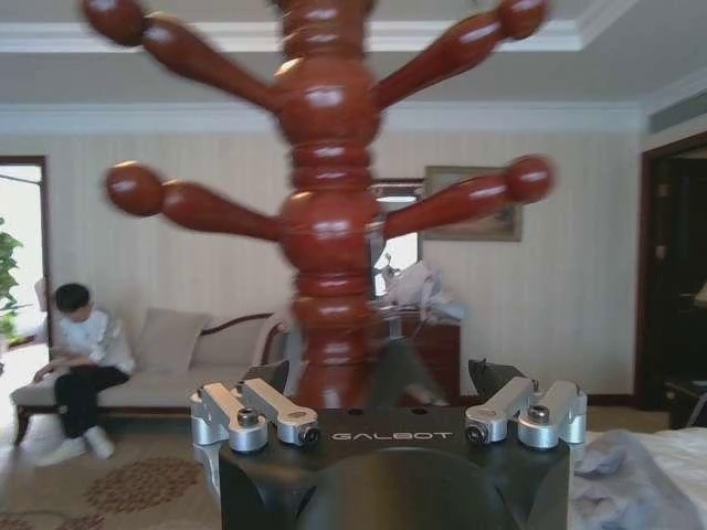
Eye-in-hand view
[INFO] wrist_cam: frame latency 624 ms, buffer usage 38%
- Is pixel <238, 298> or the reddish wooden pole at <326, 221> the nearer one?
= reddish wooden pole at <326, 221>
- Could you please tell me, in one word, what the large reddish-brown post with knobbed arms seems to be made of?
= Wood
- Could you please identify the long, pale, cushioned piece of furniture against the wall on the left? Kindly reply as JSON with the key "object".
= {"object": "sofa"}
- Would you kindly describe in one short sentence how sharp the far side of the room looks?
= The far side of the room looks somewhat soft and blurry.
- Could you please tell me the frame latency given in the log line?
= 624 ms
